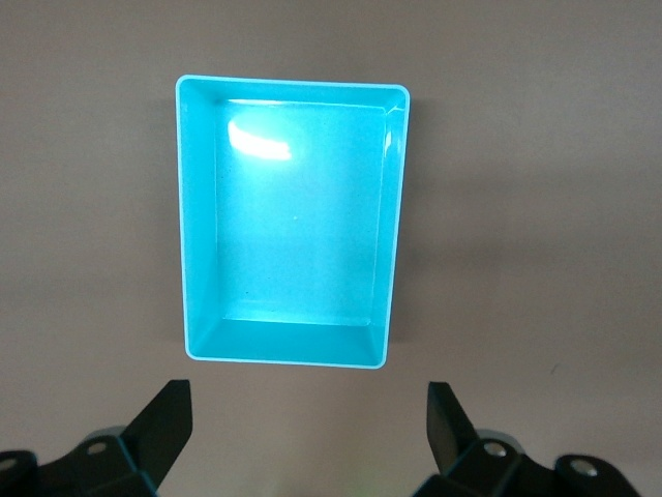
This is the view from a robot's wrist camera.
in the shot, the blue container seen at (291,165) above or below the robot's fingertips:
above
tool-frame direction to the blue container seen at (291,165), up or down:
up
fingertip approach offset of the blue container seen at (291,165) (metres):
0.38
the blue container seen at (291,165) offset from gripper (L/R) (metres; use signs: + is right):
-0.05
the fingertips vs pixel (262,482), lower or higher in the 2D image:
higher
